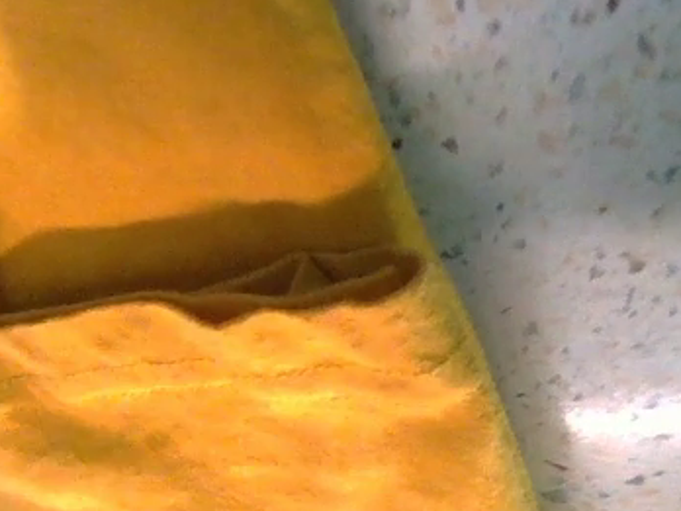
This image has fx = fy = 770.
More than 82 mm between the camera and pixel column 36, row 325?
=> yep
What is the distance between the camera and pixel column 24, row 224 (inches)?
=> 5.6 in
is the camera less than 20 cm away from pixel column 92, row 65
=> yep
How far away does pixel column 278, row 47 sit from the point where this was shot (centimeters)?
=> 11.1 cm
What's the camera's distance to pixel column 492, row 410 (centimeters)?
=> 12.4 cm
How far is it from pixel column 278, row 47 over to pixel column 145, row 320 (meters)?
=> 0.052 m
